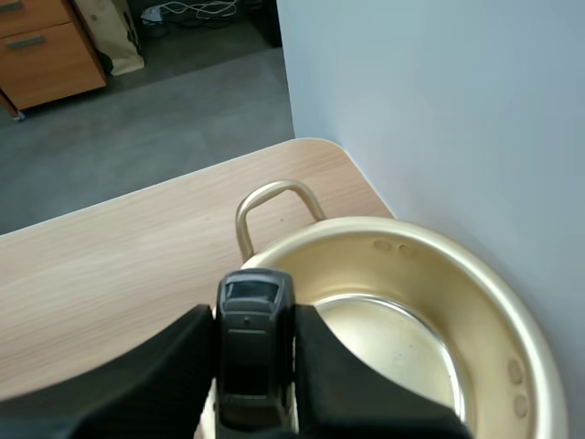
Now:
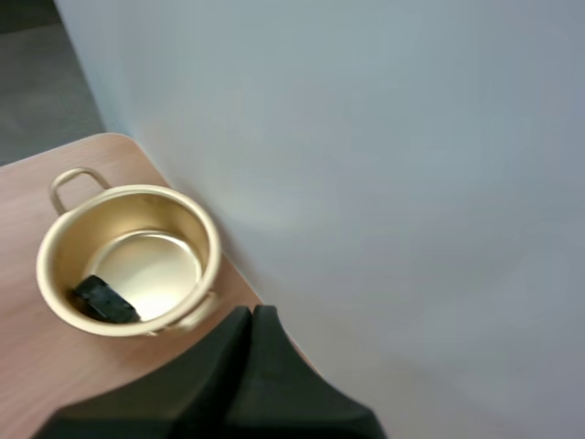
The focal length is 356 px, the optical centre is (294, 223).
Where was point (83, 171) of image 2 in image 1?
[289, 186]
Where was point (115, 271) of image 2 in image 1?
hidden
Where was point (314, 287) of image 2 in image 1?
out of view
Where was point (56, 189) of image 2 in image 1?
[245, 214]
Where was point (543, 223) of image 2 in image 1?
out of view
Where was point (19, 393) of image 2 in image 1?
out of view
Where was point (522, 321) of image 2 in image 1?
out of view
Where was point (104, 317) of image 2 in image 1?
out of view
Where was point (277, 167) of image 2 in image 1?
out of view
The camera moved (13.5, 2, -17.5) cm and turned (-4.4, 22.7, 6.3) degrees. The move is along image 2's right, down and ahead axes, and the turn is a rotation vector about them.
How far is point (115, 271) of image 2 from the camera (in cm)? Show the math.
Match in image 1: hidden, so can't triangulate
Estimated depth ≈ 40.3 cm
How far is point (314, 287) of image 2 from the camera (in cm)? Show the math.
Match in image 1: out of view, so can't triangulate
Estimated depth ≈ 28.8 cm
